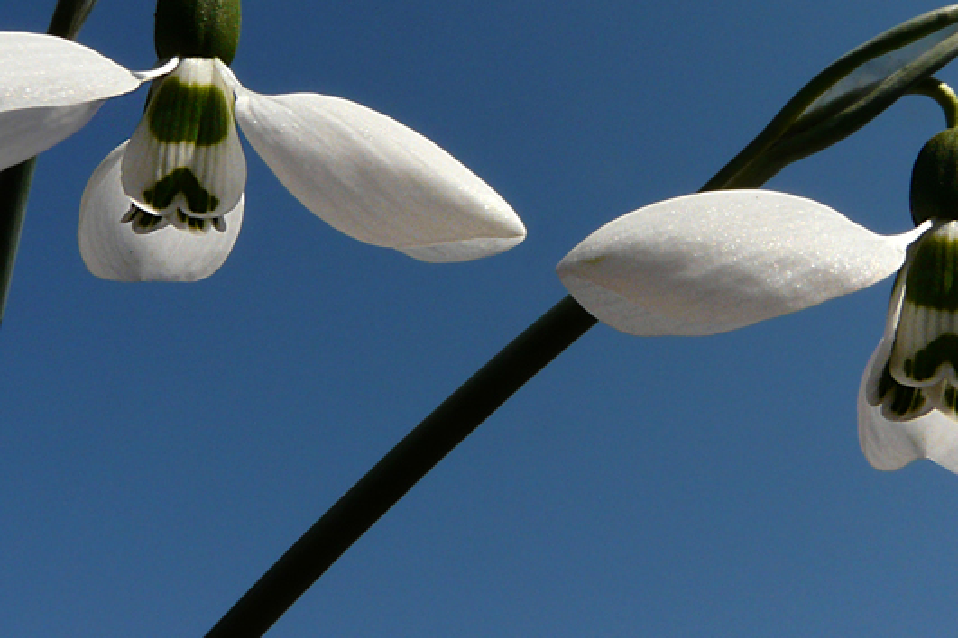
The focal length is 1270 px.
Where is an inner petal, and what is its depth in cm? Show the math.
Location: (184, 152)
Opposite edges: (172, 224), (202, 58)
Size in the image = sqrt((202 - 172)^2 + (224 - 58)^2) = 169 px
Actual size: about 1.2 cm
Distance from the camera = focal length * actual size / size in the image = 1270 * 1.2 / 169 = 9.0 cm
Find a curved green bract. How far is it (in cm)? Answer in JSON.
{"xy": [861, 87], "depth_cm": 9.0}
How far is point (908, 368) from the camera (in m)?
0.080
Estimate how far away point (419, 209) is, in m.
0.080
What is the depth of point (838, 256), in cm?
7.1
